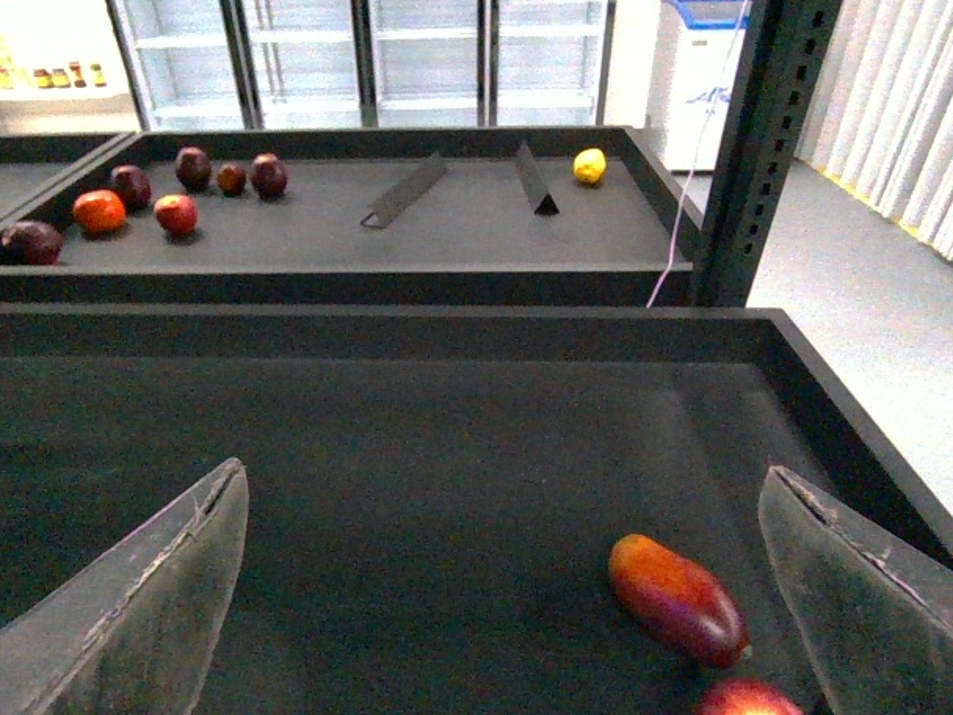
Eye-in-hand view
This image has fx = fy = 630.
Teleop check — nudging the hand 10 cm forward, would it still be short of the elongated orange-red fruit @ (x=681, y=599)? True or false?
True.

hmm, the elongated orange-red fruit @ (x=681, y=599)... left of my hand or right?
right

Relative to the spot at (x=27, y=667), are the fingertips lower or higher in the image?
Higher.

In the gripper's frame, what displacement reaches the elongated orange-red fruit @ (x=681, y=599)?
16.8 cm right / 33.8 cm down / 24.1 cm forward.

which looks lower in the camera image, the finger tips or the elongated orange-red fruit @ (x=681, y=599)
The elongated orange-red fruit @ (x=681, y=599).

